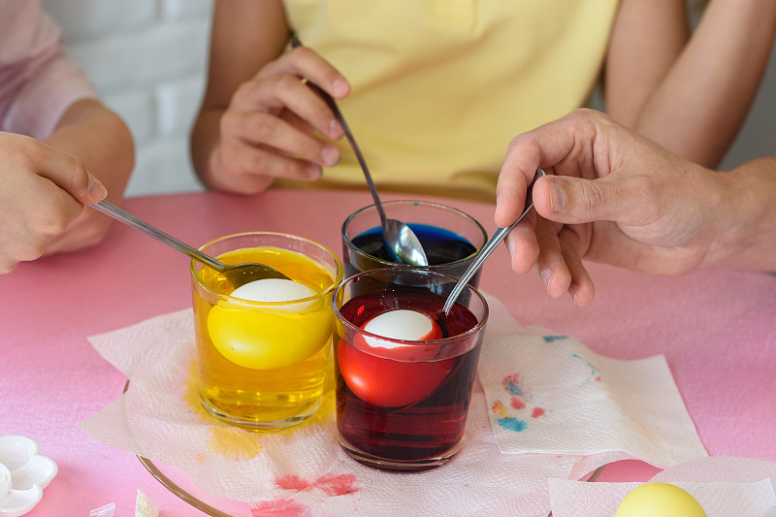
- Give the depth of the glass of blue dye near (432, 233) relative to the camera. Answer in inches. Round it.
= 26
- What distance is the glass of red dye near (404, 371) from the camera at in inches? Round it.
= 21
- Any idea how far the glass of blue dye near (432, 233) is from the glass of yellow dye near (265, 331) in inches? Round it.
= 6
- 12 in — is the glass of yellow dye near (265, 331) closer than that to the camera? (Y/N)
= N
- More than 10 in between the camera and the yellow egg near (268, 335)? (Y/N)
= Y
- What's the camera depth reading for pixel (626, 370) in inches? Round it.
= 26
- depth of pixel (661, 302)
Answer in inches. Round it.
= 29
